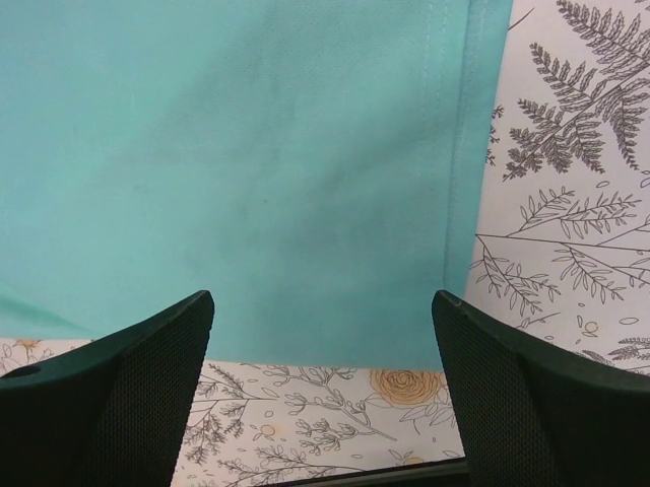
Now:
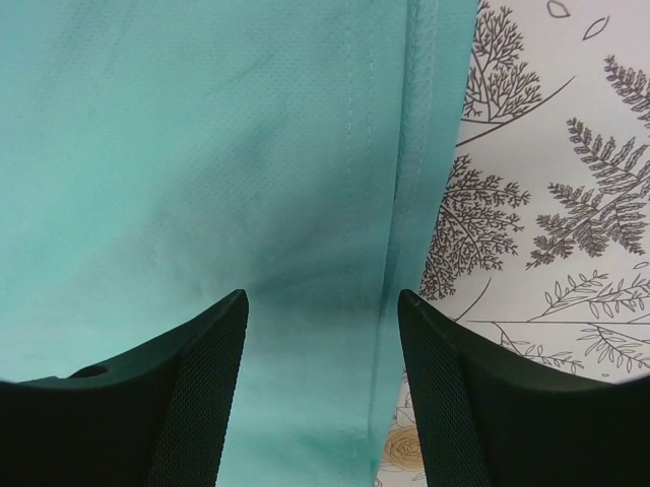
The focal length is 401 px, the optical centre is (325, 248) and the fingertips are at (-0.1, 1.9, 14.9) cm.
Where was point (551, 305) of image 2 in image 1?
[527, 221]
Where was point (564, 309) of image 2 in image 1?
[538, 226]
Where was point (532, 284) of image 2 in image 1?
[509, 197]
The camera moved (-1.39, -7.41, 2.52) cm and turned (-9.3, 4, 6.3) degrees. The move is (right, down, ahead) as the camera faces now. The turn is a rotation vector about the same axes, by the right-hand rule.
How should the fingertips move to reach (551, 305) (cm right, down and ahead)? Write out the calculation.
Same point in image 1: (527, 221)
Lens distortion: small
With the camera's turn undone = (527, 221) rotated by (9.3, -4, -6.3) degrees = (491, 136)
Disparity in y = 136 - 305 = -169 px
Pixels from centre = 136 - 248 = -112 px
Depth = (focal length × move down - pixels from centre × move ahead) / disparity = (401 × (-7.41) - (-112) × 2.52) / (-169) = (-2971.41 - (-282.24)) / (-169) = -2689.17 / (-169) = 15.9 cm
Right of the camera = (x - centre x) × depth / focal length = (551 - 325) × 15.9 / 401 = 9.0 cm
Down from the camera = (y - centre y) × depth / focal length = (305 - 248) × 15.9 / 401 = 2.3 cm
From the fingertips = (right, down, depth) - fingertips = (9.0, 2.3, 15.9) - (-0.1, 1.9, 14.9) = (9.1, 0.4, 1.0) cm
Would the fingertips close on that exact spot? no
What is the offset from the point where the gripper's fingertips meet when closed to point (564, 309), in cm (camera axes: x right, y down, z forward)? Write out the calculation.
Same point in image 1: (538, 226)
Lens distortion: small
With the camera's turn undone = (538, 226) rotated by (9.3, -4, -6.3) degrees = (501, 140)
Disparity in y = 140 - 309 = -169 px
Pixels from centre = 140 - 248 = -108 px
Depth = (focal length × move down - pixels from centre × move ahead) / disparity = (401 × (-7.41) - (-108) × 2.52) / (-169) = (-2971.41 - (-272.16)) / (-169) = -2699.25 / (-169) = 16.0 cm
Right of the camera ≈ 9.7 cm
Down from the camera ≈ 2.5 cm
From the fingertips = (right, down, depth) - fingertips = (9.7, 2.5, 16.0) - (-0.1, 1.9, 14.9) = (9.8, 0.6, 1.1) cm
Would the fingertips close on that exact spot? no
